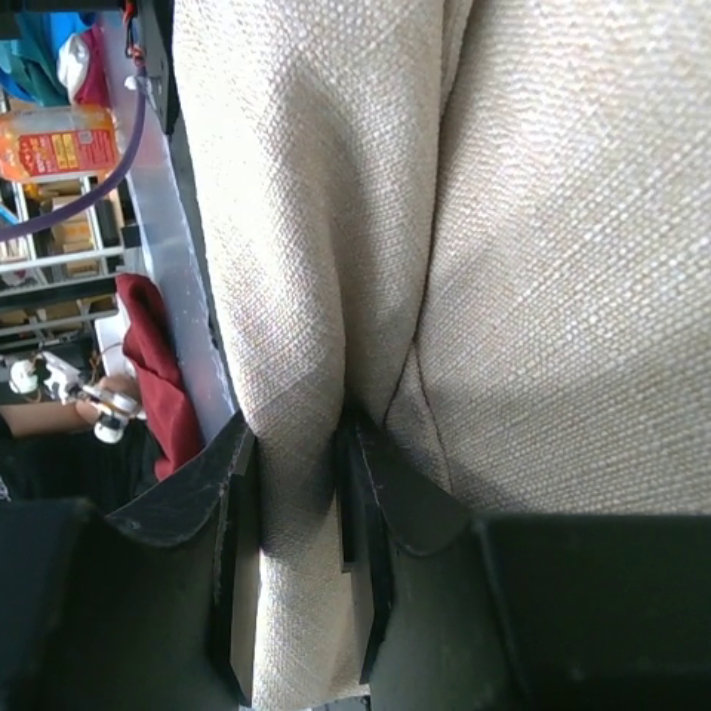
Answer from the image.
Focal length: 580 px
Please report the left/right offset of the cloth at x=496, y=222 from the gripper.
right: 31 millimetres
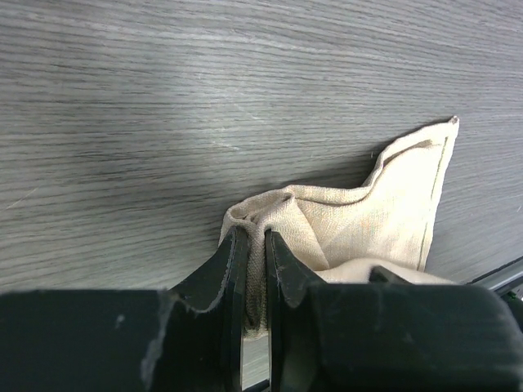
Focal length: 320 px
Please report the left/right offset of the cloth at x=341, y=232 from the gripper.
right: 52 millimetres
